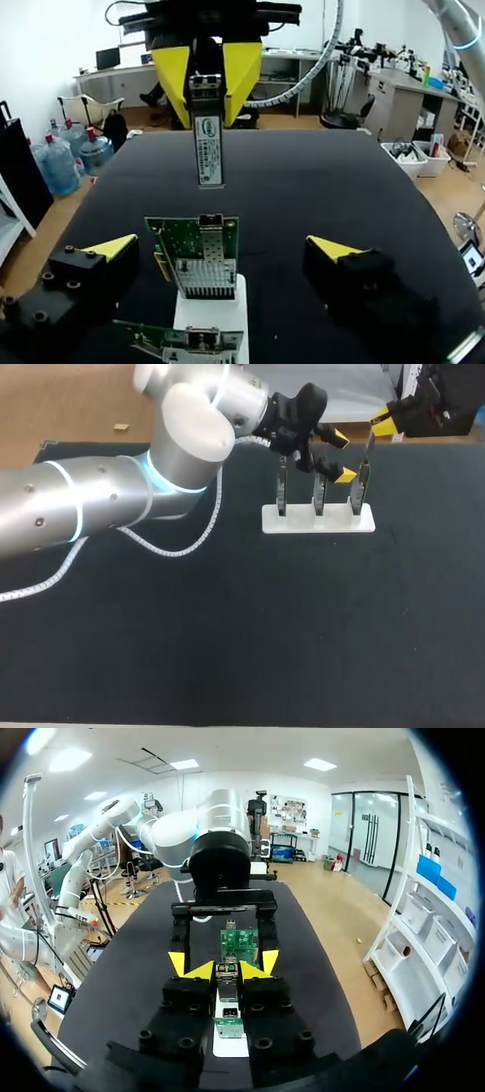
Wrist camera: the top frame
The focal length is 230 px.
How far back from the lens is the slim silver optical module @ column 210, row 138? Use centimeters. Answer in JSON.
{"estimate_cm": 11.0}
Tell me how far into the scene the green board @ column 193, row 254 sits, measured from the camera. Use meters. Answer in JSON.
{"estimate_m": 0.170}
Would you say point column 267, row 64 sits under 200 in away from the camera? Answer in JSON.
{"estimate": true}
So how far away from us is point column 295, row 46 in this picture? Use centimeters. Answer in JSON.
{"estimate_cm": 238.7}
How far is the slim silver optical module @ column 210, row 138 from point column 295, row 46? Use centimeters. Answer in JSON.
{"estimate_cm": 286.8}
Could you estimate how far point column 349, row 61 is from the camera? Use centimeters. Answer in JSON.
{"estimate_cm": 185.8}
